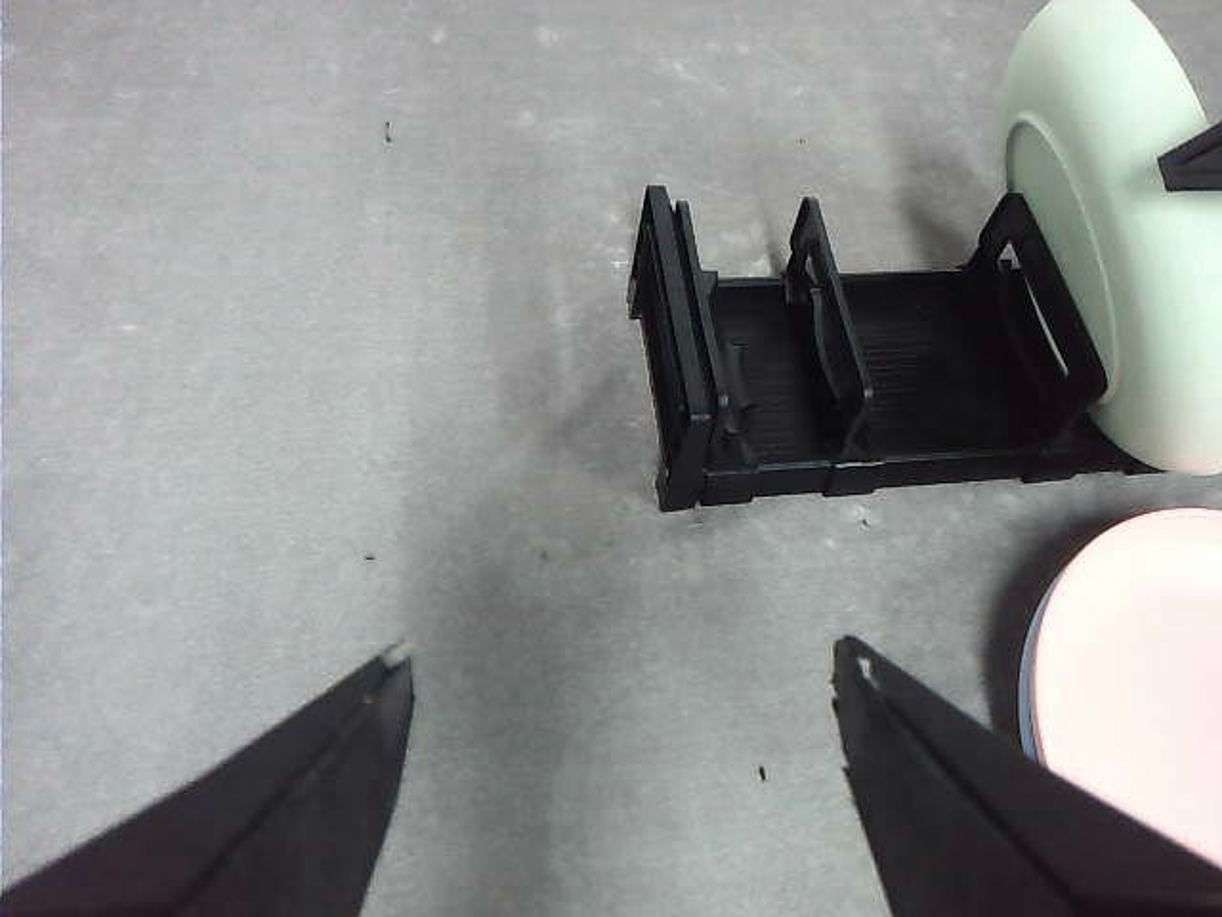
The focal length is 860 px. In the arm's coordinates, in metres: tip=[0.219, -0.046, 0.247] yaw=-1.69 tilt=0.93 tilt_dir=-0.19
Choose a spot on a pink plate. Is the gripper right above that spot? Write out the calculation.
Pink plate: at (1144, 669)
Where the gripper would land: (578, 880)
Offset right in the image: about 0.236 m
Offset up in the image: about 0.079 m
Image right, in the arm's axes = (cos(yaw), sin(yaw)) = (cos(-1.69), sin(-1.69)) = (-0.119, -0.993)
Image up, in the arm's axes = (-sin(yaw), cos(yaw)) = (0.993, -0.119)
Move = offset right * image right + offset up * image up = 0.236 * (-0.119, -0.993) + 0.079 * (0.993, -0.119) = (0.050, -0.244) m
New position = tip + move = (0.219, -0.046) + (0.050, -0.244) = (0.269, -0.290) m
Length of the move = sqrt(0.050^2 + (-0.244)^2) = 0.249 m
Lined up (within 0.02 m)? 0.249 >= 0.02, so no
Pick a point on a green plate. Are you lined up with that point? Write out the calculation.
Green plate: at (1129, 251)
Where the gripper would land: (578, 880)
Offset right in the image: about 0.177 m
Offset up in the image: about 0.175 m
Image right, in the arm's axes = (cos(yaw), sin(yaw)) = (cos(-1.69), sin(-1.69)) = (-0.119, -0.993)
Image up, in the arm's axes = (-sin(yaw), cos(yaw)) = (0.993, -0.119)
Move = offset right * image right + offset up * image up = 0.177 * (-0.119, -0.993) + 0.175 * (0.993, -0.119) = (0.153, -0.197) m
New position = tip + move = (0.219, -0.046) + (0.153, -0.197) = (0.372, -0.243) m
Length of the move = sqrt(0.153^2 + (-0.197)^2) = 0.249 m
Lined up (within 0.02 m)? 0.249 >= 0.02, so no
